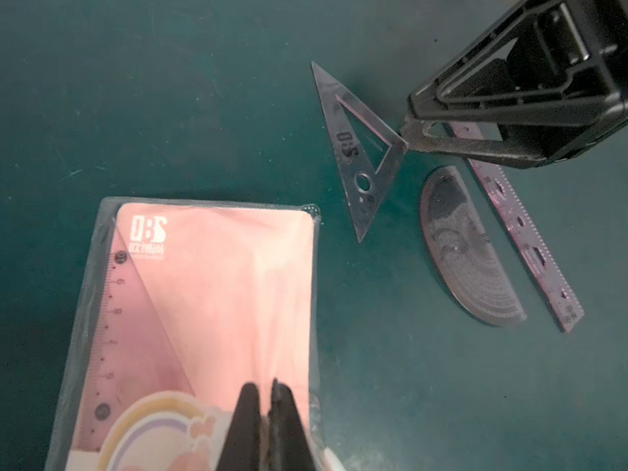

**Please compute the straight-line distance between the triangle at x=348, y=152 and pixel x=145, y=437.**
approx. 161 mm

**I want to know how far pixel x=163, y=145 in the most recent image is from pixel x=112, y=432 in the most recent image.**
approx. 105 mm

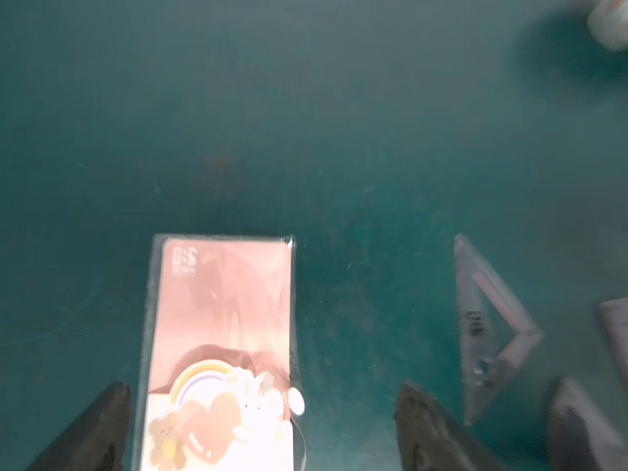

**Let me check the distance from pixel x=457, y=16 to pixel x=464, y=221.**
approx. 187 mm

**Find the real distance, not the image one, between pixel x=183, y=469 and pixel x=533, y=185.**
approx. 303 mm

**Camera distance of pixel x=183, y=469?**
approx. 175 mm

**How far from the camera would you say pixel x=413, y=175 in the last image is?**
approx. 263 mm

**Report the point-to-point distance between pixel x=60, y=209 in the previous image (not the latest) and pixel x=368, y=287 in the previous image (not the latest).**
approx. 141 mm

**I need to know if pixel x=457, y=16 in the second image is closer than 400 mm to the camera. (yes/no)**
yes

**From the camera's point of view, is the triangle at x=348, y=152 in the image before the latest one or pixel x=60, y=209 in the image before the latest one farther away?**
the triangle at x=348, y=152 in the image before the latest one

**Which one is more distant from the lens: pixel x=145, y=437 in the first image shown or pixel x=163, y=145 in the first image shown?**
pixel x=163, y=145 in the first image shown

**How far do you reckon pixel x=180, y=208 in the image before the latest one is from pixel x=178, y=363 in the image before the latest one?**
approx. 55 mm

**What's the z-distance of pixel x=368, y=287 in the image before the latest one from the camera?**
approx. 178 mm

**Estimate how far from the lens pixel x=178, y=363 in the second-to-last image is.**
approx. 112 mm

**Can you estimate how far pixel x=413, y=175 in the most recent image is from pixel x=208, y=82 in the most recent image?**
approx. 164 mm

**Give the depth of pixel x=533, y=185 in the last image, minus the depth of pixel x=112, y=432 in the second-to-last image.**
189 mm

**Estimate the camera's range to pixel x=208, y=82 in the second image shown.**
approx. 236 mm

